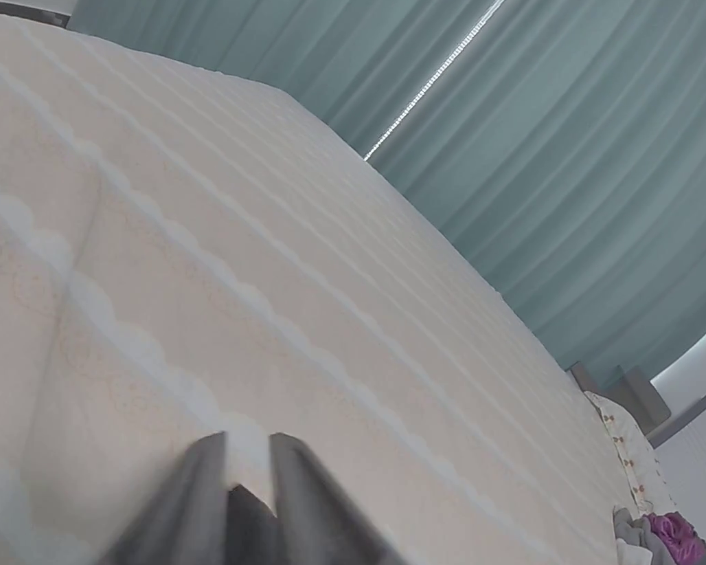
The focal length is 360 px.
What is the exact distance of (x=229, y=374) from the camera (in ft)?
0.49

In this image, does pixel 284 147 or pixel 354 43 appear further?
pixel 354 43

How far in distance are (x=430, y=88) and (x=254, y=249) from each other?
1230 mm

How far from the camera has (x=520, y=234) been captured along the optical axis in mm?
1379

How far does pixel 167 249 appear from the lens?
17.2 cm

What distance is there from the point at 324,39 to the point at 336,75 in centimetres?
15.0

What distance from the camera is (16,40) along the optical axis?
0.579ft

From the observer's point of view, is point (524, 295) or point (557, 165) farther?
point (524, 295)

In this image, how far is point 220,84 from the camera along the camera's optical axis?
0.53 metres

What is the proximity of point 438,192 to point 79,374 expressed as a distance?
4.502ft

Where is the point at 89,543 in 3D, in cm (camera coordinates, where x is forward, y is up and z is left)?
(6.8, -7.6, 6.6)

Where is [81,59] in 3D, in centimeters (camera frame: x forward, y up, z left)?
(24.0, 22.3, 25.3)

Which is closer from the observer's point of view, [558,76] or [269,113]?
[269,113]

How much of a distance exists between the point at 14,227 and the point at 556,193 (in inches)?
60.74

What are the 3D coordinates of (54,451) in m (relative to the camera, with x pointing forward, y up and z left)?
(0.075, -0.053, 0.084)

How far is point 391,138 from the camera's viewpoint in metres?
1.29

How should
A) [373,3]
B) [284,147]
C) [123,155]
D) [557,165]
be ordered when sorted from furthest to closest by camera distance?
[557,165], [373,3], [284,147], [123,155]

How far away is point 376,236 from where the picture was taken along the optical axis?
19.47 inches

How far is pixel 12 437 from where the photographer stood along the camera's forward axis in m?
0.07

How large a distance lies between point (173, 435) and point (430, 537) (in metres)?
0.15

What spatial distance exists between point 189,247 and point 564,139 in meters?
1.45

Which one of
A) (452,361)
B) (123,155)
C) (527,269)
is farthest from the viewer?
(527,269)

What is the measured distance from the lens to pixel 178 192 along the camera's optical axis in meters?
0.21
